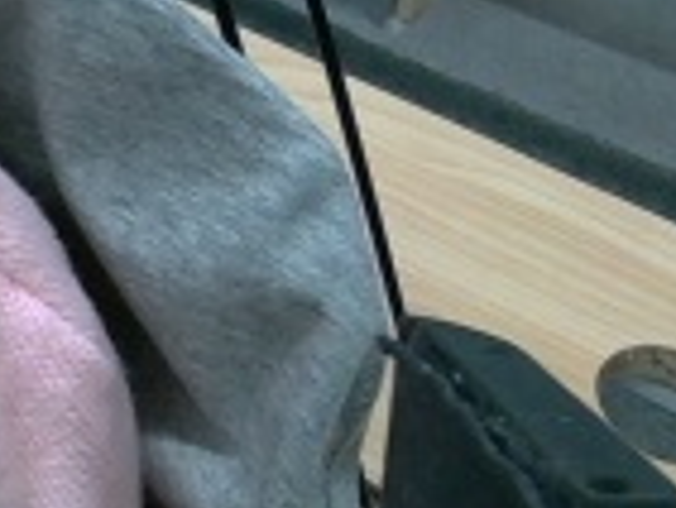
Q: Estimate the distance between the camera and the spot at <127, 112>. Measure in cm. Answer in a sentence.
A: From the viewpoint of this photo, the spot at <127, 112> is 15.8 centimeters away.
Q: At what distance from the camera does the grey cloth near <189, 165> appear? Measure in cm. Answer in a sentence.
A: The grey cloth near <189, 165> is at a depth of 16.0 centimeters.
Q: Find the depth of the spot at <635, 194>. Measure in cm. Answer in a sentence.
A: By my estimate, the spot at <635, 194> is 137.0 centimeters from the camera.
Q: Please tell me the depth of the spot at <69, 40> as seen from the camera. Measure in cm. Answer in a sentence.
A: The camera is separated from the spot at <69, 40> by 15.4 centimeters.
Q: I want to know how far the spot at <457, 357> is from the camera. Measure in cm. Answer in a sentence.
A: The depth at the spot at <457, 357> is 9.6 centimeters.
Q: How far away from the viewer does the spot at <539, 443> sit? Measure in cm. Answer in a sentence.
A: The camera sees the spot at <539, 443> at a depth of 8.1 centimeters.
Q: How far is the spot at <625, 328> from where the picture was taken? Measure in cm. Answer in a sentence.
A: The distance between the camera and the spot at <625, 328> comes out to 39.1 centimeters.
